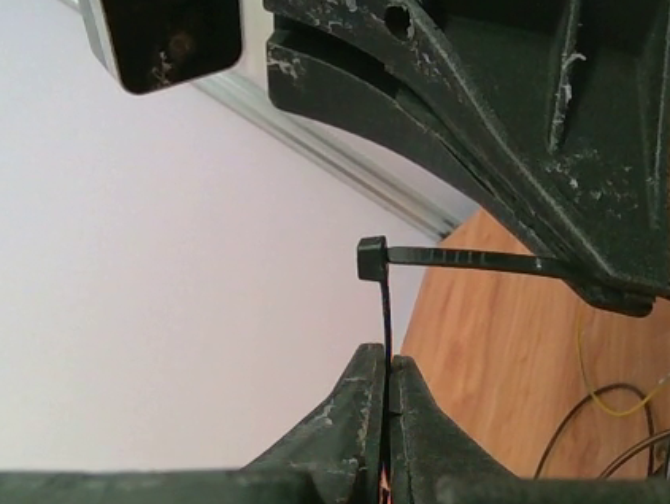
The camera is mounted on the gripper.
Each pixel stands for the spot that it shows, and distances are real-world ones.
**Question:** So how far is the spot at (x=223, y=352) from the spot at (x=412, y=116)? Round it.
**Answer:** Looks like 0.58 meters.

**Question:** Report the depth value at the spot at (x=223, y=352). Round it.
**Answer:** 0.70 meters.

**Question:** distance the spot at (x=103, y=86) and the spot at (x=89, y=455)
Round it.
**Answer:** I'd say 0.46 meters.

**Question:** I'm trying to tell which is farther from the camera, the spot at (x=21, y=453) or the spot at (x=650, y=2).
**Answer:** The spot at (x=21, y=453) is further.

